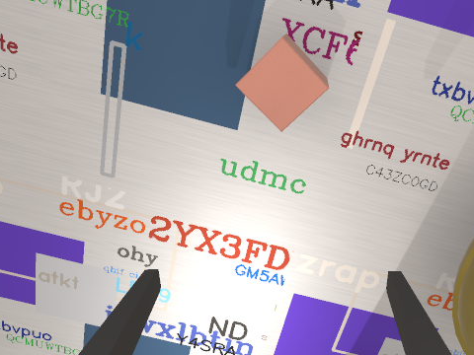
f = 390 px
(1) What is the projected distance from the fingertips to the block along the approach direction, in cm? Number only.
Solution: 5.2
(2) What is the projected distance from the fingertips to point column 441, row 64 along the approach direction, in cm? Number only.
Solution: 8.0
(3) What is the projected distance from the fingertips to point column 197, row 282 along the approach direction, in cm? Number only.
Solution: 8.5
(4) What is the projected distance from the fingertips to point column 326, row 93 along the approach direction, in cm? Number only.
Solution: 8.2
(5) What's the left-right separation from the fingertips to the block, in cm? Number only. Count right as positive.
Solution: +0.4
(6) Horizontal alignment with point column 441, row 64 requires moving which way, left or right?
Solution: right
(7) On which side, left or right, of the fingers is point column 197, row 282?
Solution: left
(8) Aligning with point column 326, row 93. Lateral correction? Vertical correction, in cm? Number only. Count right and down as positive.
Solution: (+2.6, -5.9)
